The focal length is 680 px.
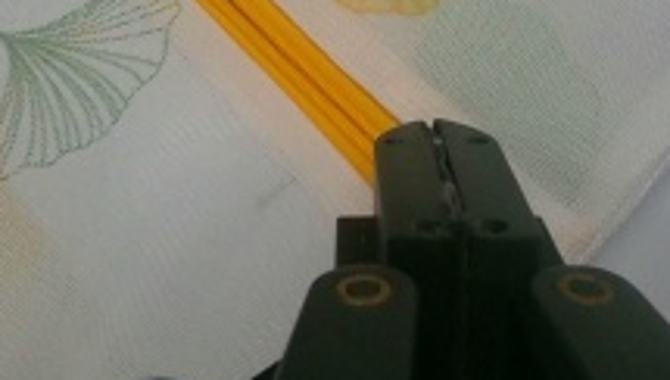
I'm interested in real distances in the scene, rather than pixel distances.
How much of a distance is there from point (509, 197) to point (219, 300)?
0.049 m

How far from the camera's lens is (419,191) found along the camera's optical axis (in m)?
0.078

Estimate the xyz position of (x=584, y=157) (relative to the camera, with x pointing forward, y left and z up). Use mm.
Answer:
(106, -40, 5)

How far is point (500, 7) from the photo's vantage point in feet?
0.381

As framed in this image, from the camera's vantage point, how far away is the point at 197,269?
106 millimetres

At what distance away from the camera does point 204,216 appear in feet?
0.401

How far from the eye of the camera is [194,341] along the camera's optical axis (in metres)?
0.103

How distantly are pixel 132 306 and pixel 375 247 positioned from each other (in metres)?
0.046

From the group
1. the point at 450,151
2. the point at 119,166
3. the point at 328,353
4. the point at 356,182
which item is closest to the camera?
the point at 328,353

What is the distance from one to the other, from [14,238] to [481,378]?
0.085m

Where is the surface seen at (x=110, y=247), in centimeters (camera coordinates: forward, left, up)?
(11.2, 3.6, -0.9)

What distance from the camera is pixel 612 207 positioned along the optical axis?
103 millimetres

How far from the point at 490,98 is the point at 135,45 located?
0.073 m

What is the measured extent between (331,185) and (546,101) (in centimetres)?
3.8

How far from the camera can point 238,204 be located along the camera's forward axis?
122 mm

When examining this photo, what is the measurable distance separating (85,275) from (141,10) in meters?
0.058

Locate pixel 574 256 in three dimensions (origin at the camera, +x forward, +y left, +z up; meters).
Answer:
(0.098, -0.035, -0.010)

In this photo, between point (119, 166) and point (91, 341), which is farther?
point (119, 166)

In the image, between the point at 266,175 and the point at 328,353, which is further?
the point at 266,175

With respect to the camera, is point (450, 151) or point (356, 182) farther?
point (356, 182)

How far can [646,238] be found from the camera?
10.0cm

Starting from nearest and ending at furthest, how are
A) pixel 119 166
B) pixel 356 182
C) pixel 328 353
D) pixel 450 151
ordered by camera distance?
pixel 328 353 → pixel 450 151 → pixel 356 182 → pixel 119 166

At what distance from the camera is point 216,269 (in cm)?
10.6
